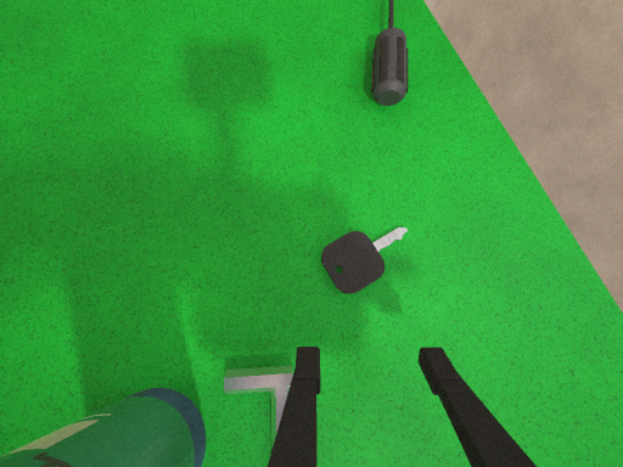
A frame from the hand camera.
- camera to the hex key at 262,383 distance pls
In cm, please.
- 12.4 centimeters
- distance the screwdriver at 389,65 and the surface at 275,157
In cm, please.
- 8.2 centimeters
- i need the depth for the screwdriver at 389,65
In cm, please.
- 16.2 centimeters
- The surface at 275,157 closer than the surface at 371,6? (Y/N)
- Y
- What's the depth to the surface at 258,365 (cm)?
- 13.4 centimeters
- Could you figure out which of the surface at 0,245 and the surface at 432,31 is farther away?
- the surface at 432,31
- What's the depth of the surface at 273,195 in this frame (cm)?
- 15.8 centimeters
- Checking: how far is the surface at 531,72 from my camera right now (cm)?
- 35.4 centimeters
